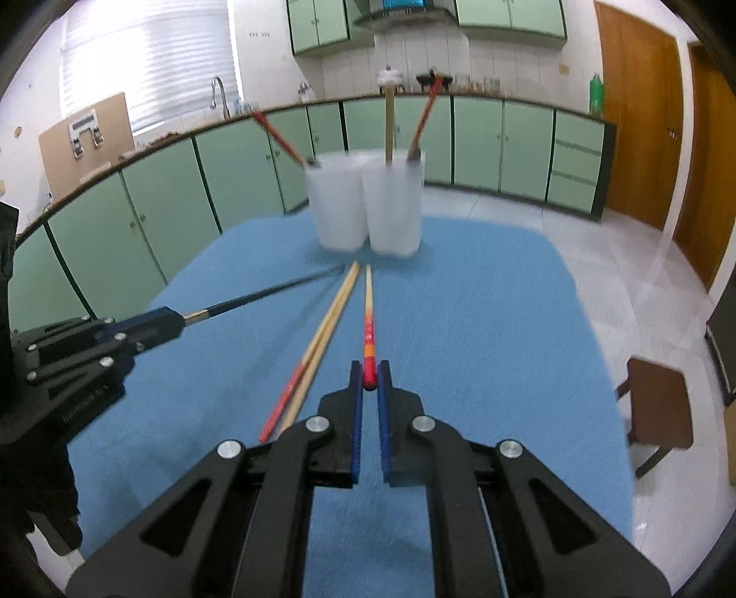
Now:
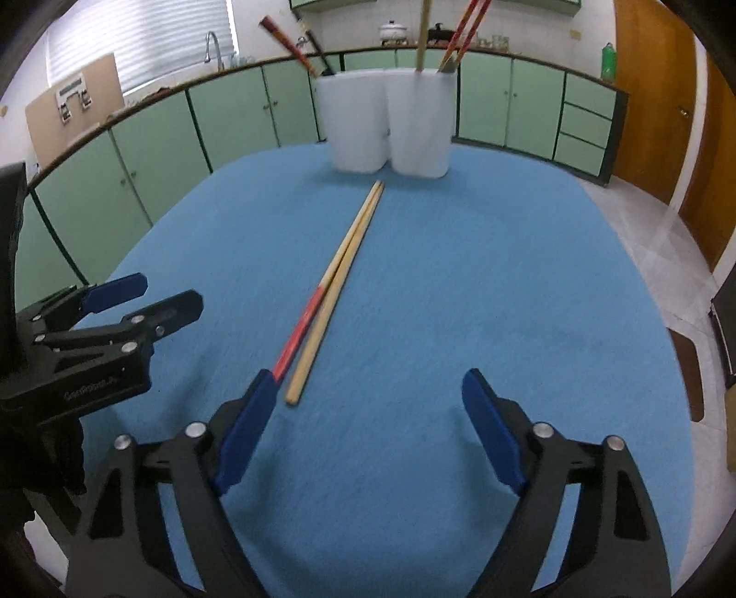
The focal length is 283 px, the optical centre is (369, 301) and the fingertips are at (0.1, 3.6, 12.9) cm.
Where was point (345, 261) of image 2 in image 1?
[323, 340]
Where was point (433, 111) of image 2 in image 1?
[403, 198]
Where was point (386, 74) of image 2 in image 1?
[361, 169]
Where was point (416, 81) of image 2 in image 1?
[387, 174]
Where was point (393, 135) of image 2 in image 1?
[370, 219]
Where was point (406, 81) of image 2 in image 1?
[378, 174]
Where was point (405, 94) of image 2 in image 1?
[378, 186]
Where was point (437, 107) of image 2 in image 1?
[407, 195]
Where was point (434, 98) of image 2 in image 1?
[404, 187]
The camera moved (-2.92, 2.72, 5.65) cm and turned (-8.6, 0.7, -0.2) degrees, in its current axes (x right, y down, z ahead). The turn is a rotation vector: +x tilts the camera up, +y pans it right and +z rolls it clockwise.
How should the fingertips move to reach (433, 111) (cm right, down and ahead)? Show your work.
In image 1: (403, 198)
Lens distortion: too large to triangulate
Depth: about 22.9 cm
Right of the camera: about 6.4 cm
Down from the camera: about -18.8 cm
Offset = (right, down, depth) - fingertips = (6.4, -18.8, 22.9) - (0.1, 3.6, 12.9) = (6.3, -22.4, 10.0) cm
Would the fingertips close on that exact spot? no
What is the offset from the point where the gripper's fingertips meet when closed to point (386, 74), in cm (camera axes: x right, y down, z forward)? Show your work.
In image 1: (361, 169)
Lens distortion: too large to triangulate
Depth: about 20.8 cm
Right of the camera: about 1.6 cm
Down from the camera: about -22.0 cm
Offset = (right, down, depth) - fingertips = (1.6, -22.0, 20.8) - (0.1, 3.6, 12.9) = (1.5, -25.6, 7.9) cm
Would the fingertips close on that exact spot? no
